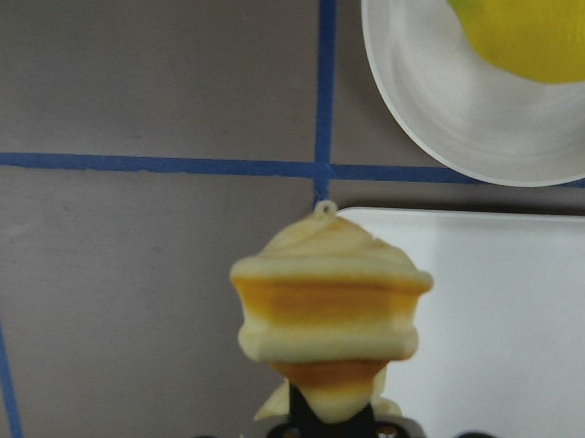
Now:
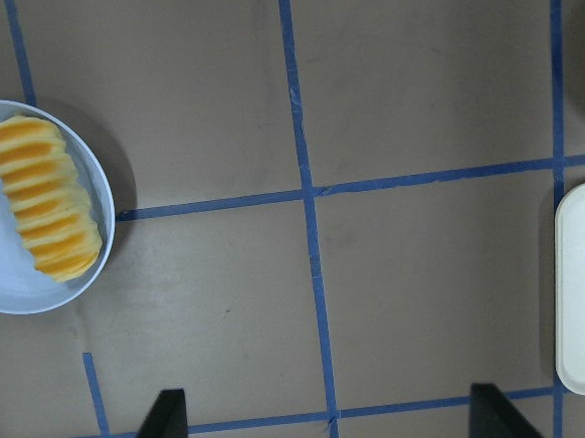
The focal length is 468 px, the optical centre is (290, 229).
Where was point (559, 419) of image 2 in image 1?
out of view
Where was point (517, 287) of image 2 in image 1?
hidden
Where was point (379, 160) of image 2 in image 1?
[60, 127]
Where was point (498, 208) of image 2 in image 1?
[231, 222]
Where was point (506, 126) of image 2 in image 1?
[246, 104]
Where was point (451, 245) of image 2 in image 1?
[167, 262]
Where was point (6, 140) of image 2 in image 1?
out of view
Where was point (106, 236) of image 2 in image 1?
out of view
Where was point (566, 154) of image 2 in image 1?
[333, 160]
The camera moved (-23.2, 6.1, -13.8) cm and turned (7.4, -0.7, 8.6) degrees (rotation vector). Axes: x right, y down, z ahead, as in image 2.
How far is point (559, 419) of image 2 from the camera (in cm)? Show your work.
Match in image 1: out of view, so can't triangulate
Estimated depth ≈ 49.6 cm
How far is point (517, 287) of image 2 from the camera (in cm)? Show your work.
Match in image 1: hidden, so can't triangulate
Estimated depth ≈ 46.5 cm
